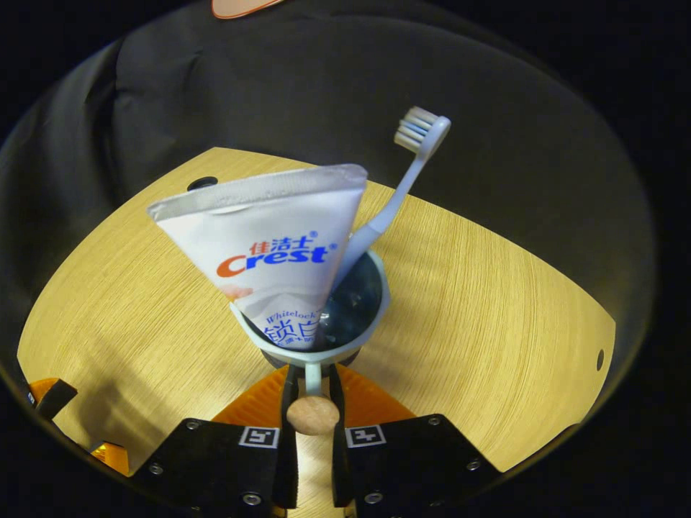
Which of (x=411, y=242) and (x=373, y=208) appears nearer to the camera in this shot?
(x=411, y=242)

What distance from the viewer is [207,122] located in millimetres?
350

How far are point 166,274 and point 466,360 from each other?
381mm

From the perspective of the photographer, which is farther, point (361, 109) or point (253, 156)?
point (253, 156)

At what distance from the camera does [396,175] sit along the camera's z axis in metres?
0.35

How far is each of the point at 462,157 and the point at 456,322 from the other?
0.772 ft

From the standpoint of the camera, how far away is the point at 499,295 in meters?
0.27

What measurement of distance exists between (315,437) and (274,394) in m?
0.11

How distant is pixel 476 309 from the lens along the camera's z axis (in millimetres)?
251

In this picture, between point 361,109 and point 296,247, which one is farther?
point 361,109

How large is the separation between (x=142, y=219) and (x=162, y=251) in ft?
0.46

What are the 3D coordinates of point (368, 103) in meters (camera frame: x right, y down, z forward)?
(0.044, -0.243, 0.249)

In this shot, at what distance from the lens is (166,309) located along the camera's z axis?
0.659 ft

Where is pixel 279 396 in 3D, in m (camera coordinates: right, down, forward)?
(-0.030, 0.077, 0.092)

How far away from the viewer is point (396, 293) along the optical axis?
25.8cm

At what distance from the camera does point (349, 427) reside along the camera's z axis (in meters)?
0.07

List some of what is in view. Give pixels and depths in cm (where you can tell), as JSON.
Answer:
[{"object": "toothpaste", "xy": [267, 252], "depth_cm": 6.1}, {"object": "toothbrush", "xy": [400, 188]}]

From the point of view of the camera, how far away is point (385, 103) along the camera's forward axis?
9.44 inches
